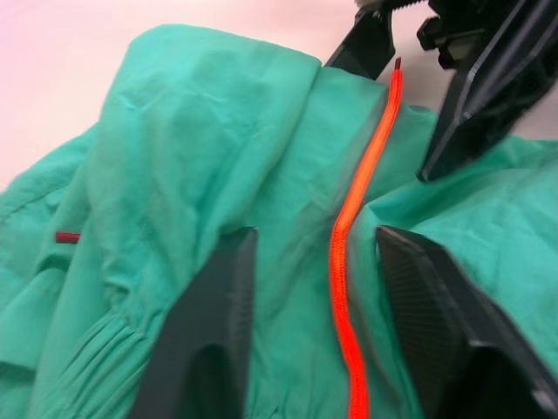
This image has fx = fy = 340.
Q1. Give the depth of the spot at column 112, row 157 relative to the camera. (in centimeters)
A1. 9.0

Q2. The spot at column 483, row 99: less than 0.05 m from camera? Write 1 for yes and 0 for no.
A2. 0

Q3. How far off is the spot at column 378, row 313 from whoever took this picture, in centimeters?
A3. 8.8

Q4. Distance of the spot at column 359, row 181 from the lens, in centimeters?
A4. 10.9

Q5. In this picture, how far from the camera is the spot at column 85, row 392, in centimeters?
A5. 7.0

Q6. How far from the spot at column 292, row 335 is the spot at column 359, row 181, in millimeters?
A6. 51

